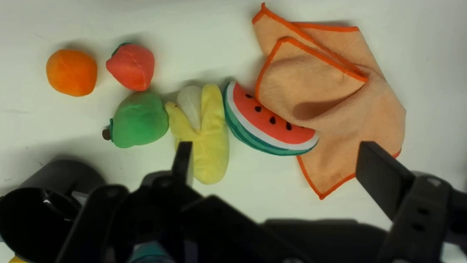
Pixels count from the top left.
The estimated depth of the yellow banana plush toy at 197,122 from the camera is 35.6 cm.
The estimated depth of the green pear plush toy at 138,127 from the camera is 34.5 cm.
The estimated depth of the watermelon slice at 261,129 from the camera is 35.6 cm.
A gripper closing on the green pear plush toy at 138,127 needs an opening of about 6.1 cm.
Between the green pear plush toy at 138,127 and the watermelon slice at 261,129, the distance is 14.2 cm.
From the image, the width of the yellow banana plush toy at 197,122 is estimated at 6.3 cm.
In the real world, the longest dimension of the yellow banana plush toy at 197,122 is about 12.2 cm.
